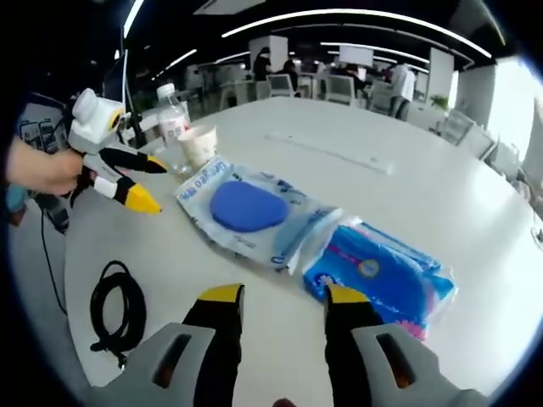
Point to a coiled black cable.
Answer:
(114, 309)

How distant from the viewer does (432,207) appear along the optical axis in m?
0.22

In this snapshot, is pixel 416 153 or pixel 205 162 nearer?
pixel 205 162

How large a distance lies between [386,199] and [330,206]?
10.1 cm

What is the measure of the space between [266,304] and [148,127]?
209.5 cm

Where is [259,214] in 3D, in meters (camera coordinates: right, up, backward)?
(-0.025, -0.008, -0.206)

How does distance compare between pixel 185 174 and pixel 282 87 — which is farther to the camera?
pixel 282 87

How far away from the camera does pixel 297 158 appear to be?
12.89 inches

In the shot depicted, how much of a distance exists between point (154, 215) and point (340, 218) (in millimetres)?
262

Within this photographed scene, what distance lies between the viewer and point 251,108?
71.3 cm

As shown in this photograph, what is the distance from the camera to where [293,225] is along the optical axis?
0.20m

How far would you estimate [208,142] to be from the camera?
0.24m

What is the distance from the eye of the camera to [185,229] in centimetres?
20.6

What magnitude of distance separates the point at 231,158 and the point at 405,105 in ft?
9.21

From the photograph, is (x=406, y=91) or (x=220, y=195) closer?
(x=220, y=195)

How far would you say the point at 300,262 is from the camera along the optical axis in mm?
148

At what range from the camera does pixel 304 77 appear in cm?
288.1

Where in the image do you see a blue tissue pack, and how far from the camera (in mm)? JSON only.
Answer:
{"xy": [382, 275], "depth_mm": 134}

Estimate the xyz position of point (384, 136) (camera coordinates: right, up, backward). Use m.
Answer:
(0.305, 0.207, -0.438)
